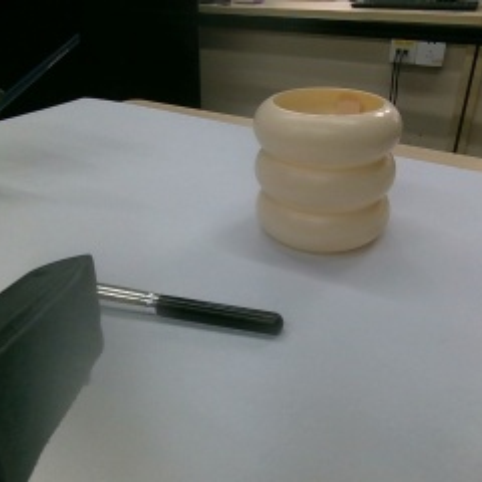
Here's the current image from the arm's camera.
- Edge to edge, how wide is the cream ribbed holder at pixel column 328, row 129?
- 0.096 m
